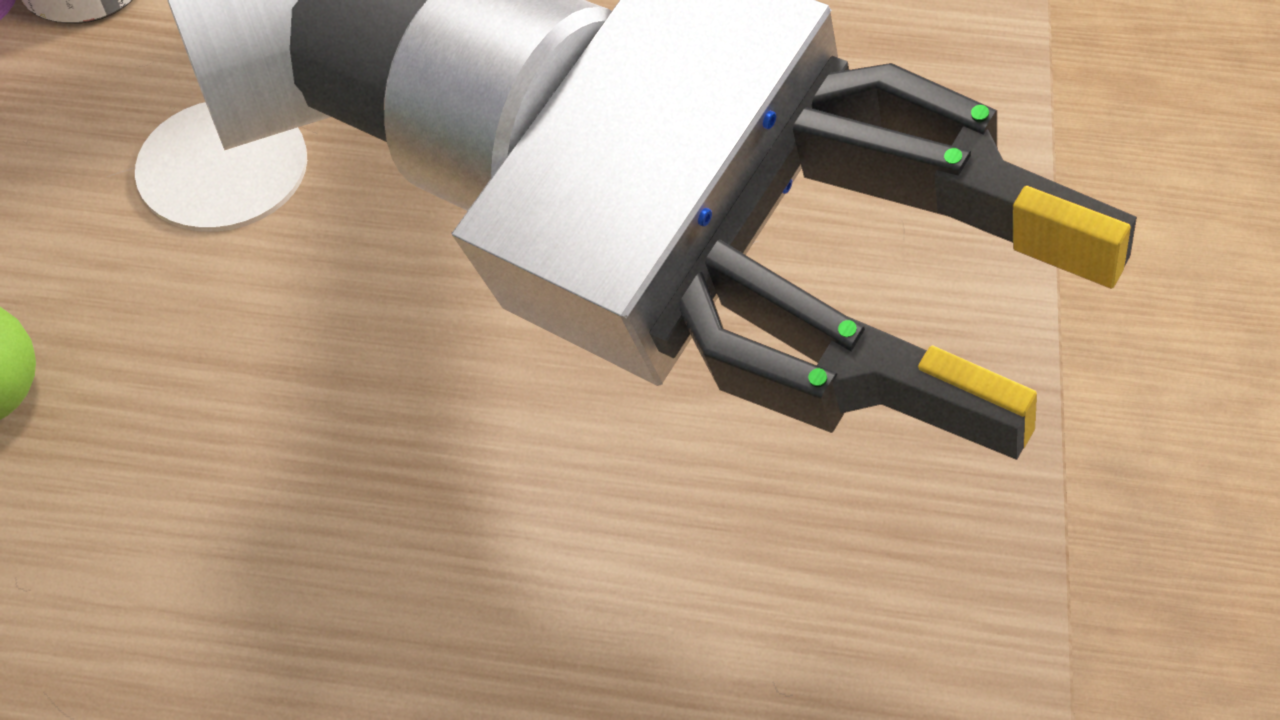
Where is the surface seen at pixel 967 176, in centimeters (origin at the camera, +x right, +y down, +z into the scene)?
(8.6, -4.8, 35.8)

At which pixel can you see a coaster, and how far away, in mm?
[214,177], 726 mm

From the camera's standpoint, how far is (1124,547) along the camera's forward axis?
4.693 ft

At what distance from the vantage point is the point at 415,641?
1.944 feet

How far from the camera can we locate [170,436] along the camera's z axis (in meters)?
0.646

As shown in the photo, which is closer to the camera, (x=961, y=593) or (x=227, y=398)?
(x=961, y=593)

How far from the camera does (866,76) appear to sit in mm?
376

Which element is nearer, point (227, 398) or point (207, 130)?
point (227, 398)

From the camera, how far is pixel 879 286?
0.698 m

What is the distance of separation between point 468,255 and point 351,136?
393 mm

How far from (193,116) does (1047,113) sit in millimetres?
474

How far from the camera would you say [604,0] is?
80.8 centimetres

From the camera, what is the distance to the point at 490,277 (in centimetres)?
38.9

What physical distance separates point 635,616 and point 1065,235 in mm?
311

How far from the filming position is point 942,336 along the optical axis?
682mm

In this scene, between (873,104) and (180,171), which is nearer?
(873,104)

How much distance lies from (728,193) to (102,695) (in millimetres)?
376

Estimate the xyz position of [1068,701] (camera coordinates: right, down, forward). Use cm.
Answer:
(18.3, 14.6, 58.1)
